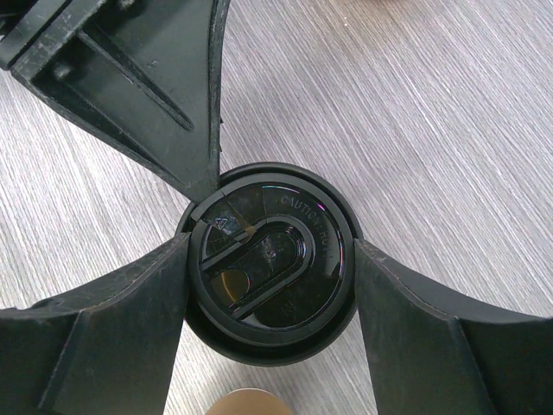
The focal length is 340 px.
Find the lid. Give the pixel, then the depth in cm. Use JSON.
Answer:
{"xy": [272, 259], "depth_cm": 14.0}

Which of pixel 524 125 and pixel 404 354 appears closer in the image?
pixel 404 354

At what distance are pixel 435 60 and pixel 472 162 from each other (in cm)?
9.4

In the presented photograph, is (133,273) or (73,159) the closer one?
(133,273)

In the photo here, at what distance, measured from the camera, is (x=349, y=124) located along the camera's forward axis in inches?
10.60

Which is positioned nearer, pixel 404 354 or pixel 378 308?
pixel 404 354

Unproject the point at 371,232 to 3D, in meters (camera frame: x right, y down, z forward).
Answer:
(0.070, 0.018, 0.251)

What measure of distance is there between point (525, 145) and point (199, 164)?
0.902 feet

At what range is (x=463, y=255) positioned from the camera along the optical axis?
250 mm

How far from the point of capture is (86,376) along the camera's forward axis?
0.07 metres

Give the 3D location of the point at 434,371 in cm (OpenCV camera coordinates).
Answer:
(3.4, 3.5, 7.3)

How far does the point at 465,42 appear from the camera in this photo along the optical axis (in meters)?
0.29

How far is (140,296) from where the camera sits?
0.304 feet

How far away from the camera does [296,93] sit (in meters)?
0.27

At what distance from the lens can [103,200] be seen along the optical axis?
246 mm

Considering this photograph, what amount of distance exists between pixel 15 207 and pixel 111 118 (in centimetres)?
18.7

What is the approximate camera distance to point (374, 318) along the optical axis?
11.6cm

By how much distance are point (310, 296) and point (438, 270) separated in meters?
0.15
